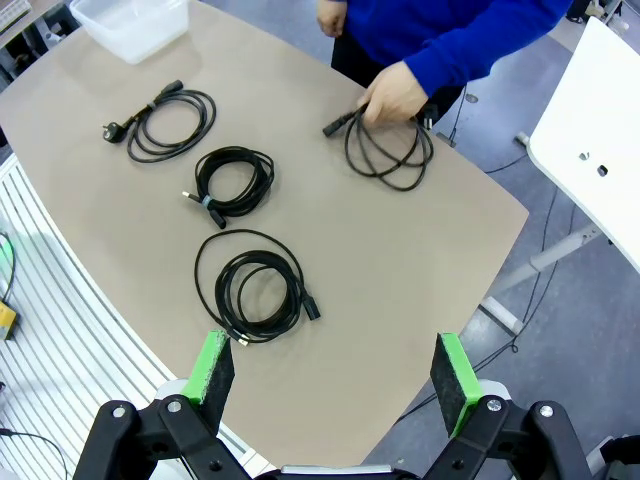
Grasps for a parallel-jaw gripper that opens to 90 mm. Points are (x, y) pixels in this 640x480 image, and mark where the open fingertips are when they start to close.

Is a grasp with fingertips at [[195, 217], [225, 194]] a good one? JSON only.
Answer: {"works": true}

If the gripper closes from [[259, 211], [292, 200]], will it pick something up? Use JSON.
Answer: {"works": false, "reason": "misses"}

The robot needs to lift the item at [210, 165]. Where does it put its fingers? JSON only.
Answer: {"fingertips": [[248, 176], [280, 166]]}

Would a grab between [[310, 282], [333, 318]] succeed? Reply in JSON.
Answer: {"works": false, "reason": "misses"}

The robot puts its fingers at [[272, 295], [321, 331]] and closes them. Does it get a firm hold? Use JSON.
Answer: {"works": true}

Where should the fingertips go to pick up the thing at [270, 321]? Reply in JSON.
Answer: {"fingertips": [[258, 274], [315, 278]]}

